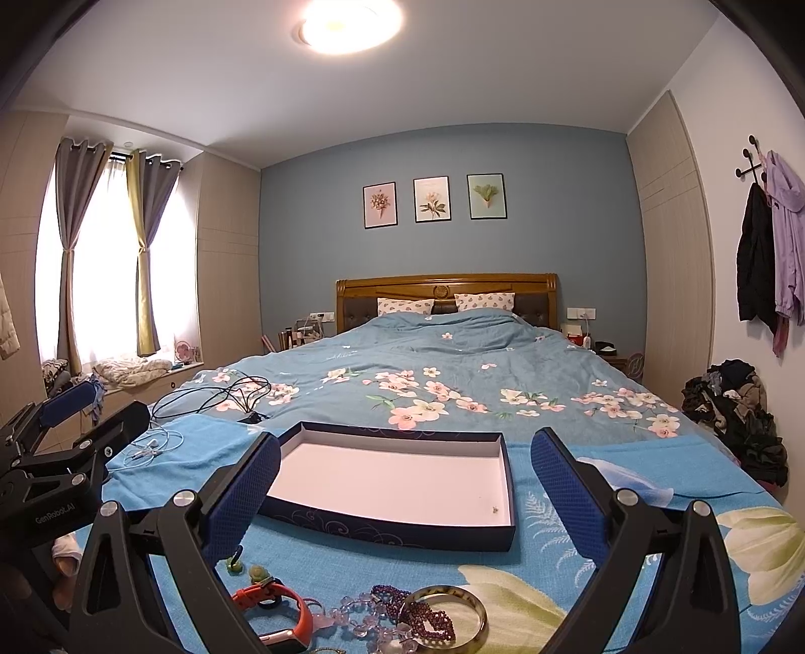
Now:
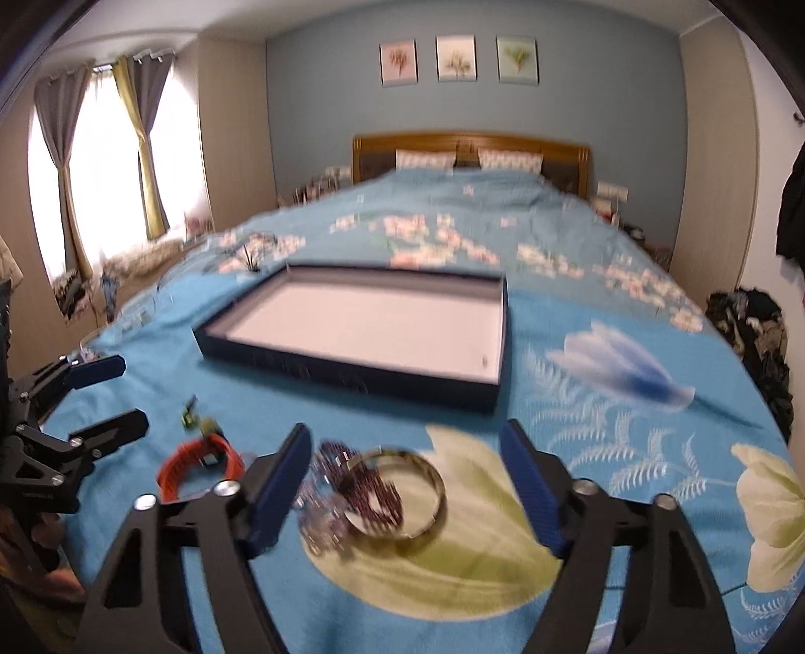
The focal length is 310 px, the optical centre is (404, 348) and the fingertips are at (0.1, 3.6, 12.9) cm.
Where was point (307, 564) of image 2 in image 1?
out of view
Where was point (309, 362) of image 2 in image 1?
[347, 521]
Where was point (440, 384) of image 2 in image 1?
[463, 533]
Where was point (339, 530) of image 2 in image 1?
[410, 648]
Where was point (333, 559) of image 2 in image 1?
out of view
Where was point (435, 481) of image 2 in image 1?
[475, 605]
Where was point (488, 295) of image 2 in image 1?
[488, 452]
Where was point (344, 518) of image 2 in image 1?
[413, 640]
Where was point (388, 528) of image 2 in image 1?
[444, 643]
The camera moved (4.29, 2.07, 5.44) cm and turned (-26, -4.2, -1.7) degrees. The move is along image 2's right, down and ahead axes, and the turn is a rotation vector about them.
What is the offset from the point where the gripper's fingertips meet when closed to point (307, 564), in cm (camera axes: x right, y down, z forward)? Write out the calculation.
Same point in image 1: out of view, so can't triangulate
Estimated depth ≈ 12.8 cm
Right of the camera ≈ -5.1 cm
Down from the camera ≈ 11.4 cm
Offset = (right, down, depth) - fingertips = (-5.1, 11.4, 12.8) - (0.1, 3.6, 12.9) = (-5.2, 7.8, -0.1) cm
Between the fingers? no
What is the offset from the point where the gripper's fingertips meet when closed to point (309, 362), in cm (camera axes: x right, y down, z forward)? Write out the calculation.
Same point in image 1: (347, 521)
Lens distortion: large, but it mostly cancels out here
With the camera's turn undone = (347, 521) rotated by (26, 4.2, 1.7) degrees = (374, 363)
Parallax in x = 374 - 309 = 65 px
Pixels from centre = 374 - 404 = -30 px
Depth = (focal length × move right - pixels from centre × move ahead) / parallax = (310 × 4.29 - (-30) × 5.44) / 65 = (1329.9 - (-163.2)) / 65 = 1493.1 / 65 = 23.0 cm
Right of the camera ≈ -7.2 cm
Down from the camera ≈ 1.1 cm
Offset = (right, down, depth) - fingertips = (-7.2, 1.1, 23.0) - (0.1, 3.6, 12.9) = (-7.3, -2.5, 10.1) cm
Between the fingers? no
